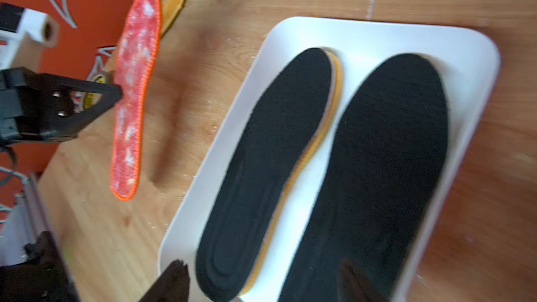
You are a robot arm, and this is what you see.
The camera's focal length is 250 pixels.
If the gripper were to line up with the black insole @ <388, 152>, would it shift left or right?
right
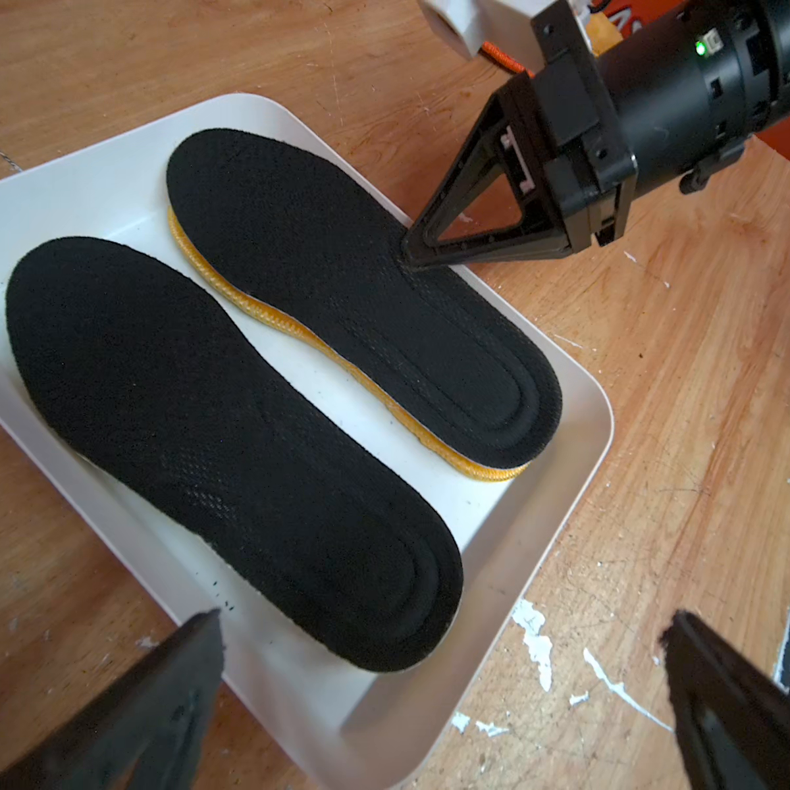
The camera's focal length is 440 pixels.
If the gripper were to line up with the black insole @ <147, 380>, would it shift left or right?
left
